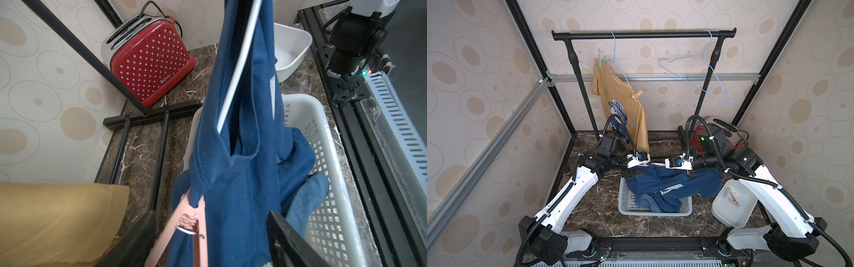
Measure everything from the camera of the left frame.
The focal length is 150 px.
the pinkish clothespin at [185, 222] alignment move from the tool axis: 2 centimetres to the left; 1 centimetre down
the pinkish clothespin at [185, 222] camera distance: 10 centimetres
